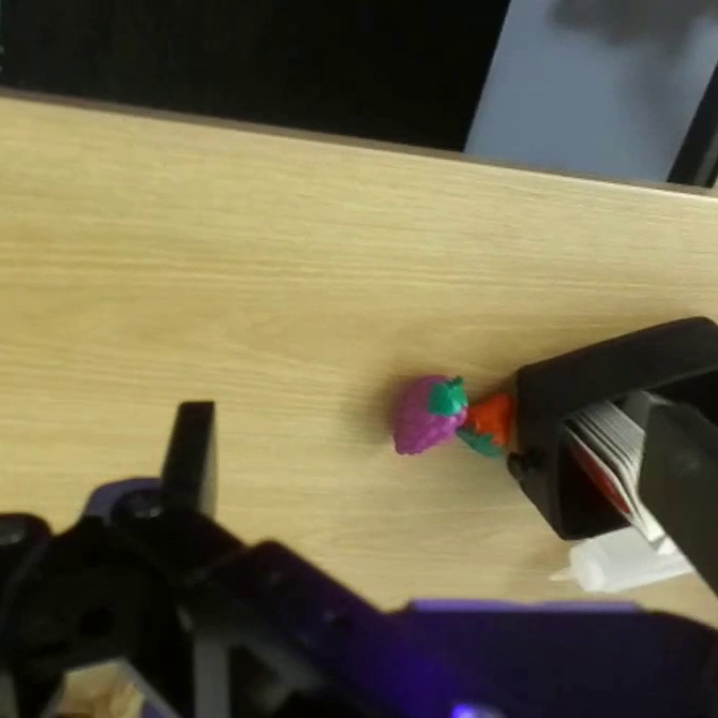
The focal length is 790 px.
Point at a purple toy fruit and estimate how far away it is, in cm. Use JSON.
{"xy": [433, 405], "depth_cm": 58.1}
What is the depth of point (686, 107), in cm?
89.4
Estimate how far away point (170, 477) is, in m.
0.128
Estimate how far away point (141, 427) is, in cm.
58.8
